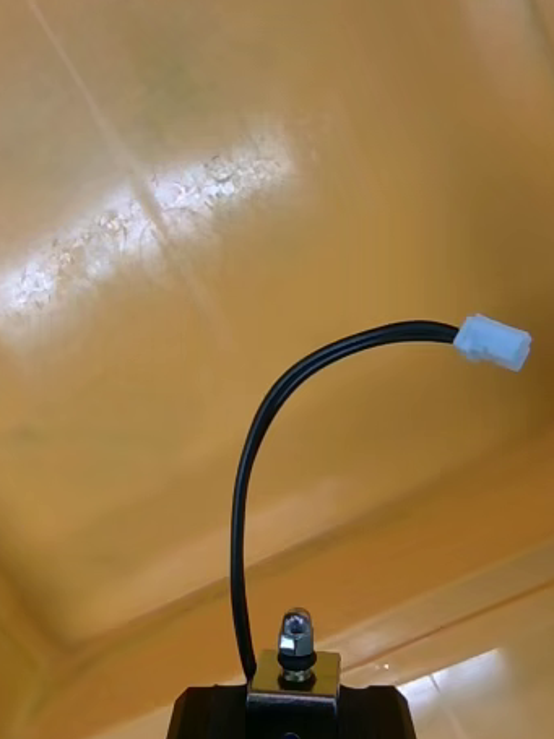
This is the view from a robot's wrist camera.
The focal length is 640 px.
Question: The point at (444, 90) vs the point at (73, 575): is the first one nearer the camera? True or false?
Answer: True

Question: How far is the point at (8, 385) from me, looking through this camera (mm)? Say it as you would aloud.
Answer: Two hundred seventy millimetres

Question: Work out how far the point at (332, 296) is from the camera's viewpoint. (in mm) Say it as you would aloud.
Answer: Two hundred fifty-two millimetres

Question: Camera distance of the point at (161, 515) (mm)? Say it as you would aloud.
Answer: Two hundred eighty-one millimetres

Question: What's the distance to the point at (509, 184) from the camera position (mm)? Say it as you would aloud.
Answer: Two hundred thirty-eight millimetres

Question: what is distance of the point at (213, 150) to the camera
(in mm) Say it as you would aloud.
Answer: Two hundred forty-two millimetres

